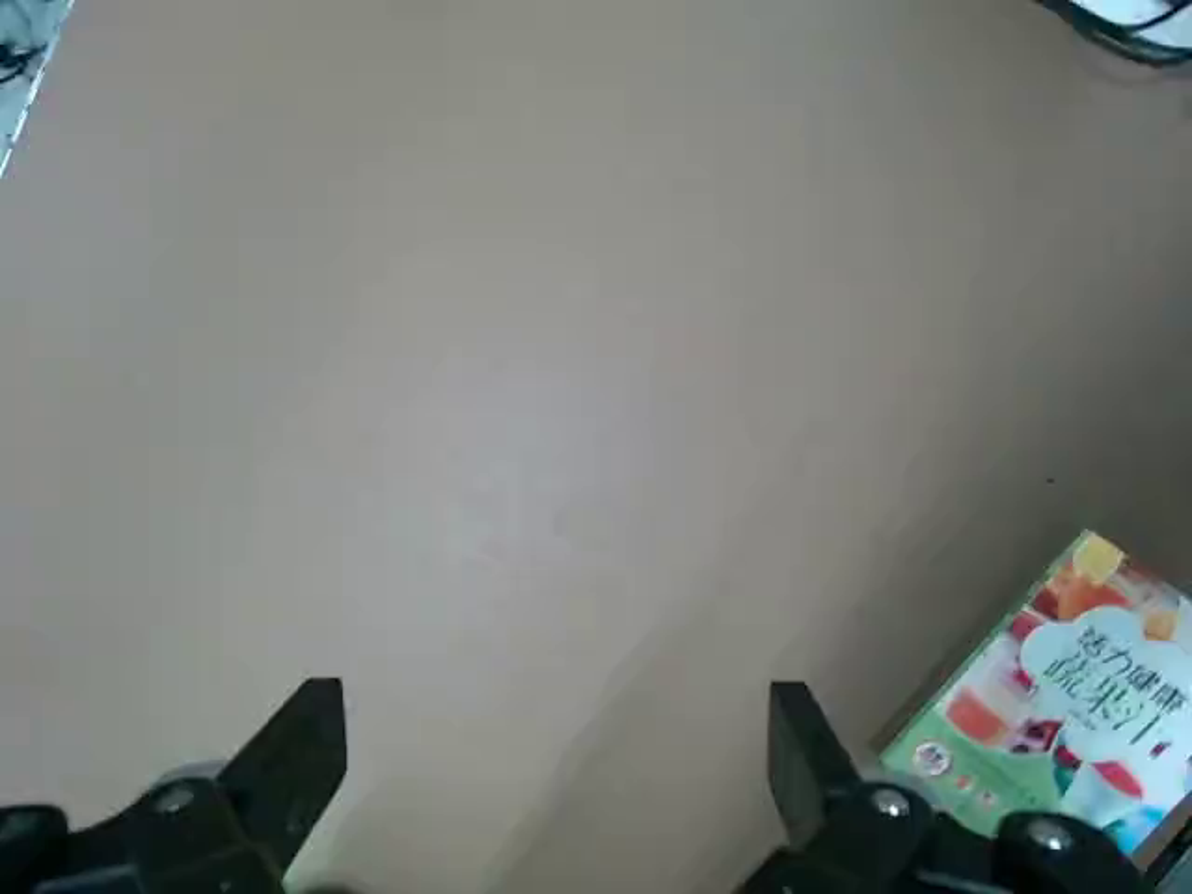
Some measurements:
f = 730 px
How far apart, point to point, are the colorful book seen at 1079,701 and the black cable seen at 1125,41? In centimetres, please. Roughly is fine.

48

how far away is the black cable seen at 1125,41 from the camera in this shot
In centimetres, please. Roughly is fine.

52

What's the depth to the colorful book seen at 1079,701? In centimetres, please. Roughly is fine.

54

